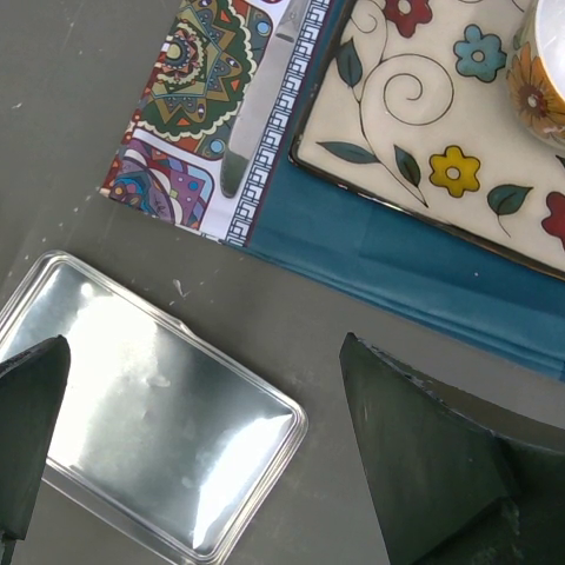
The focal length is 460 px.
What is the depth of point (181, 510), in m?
0.282
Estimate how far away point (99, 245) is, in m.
0.294
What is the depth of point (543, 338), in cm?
28.6
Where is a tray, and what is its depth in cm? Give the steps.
Position in the image: (173, 441)
Opposite edges: (72, 497), (184, 326)
Apparent span = sqrt((184 - 72)^2 + (497 - 326)^2) = 204 px
Physical span: about 12.6 cm
Distance = focal length * physical span / apparent span = 460 * 12.6 / 204 = 28.4 cm
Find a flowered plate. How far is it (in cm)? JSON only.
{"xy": [411, 124], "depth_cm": 28.8}
